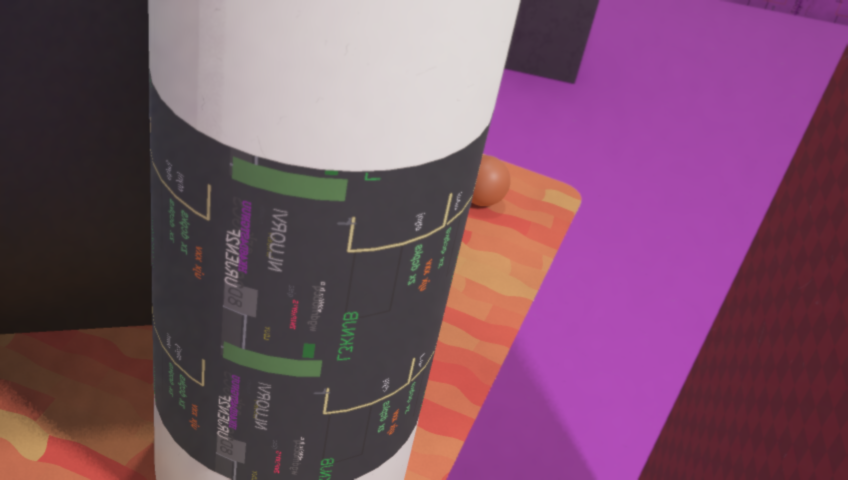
Question: distance camera the ball @ <491, 182>
A rough figure will do. Say it as you would aloud.
Answer: forty-six centimetres

Question: How far does the camera sit from the surface at <61, 174>? A rough figure will do. Say it as you would aloud.
Answer: thirty-two centimetres

Question: From where the camera stands, is the surface at <448, 275> or the surface at <563, 63> closer?
Answer: the surface at <448, 275>

